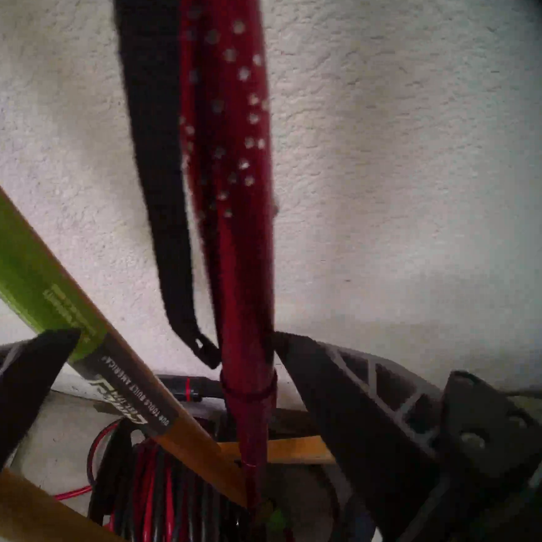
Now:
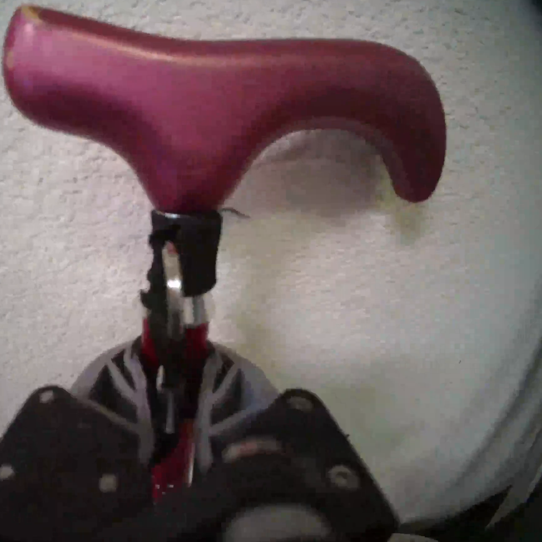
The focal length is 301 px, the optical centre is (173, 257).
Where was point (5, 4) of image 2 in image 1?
out of view
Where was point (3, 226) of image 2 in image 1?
out of view
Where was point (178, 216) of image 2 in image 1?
moved
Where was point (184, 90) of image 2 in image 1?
out of view
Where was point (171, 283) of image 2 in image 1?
moved
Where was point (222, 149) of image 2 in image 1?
out of view
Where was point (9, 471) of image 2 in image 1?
on the gripper
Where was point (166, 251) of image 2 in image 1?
moved
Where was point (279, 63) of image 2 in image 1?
out of view
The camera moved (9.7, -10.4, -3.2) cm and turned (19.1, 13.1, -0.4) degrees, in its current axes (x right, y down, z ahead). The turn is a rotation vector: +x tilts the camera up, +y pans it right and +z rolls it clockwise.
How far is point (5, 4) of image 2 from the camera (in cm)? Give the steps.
Same point in image 1: out of view, so can't triangulate
Depth by eye ≈ 8.4 cm
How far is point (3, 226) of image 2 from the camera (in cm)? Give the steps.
Same point in image 1: out of view, so can't triangulate
Depth by eye ≈ 12.3 cm
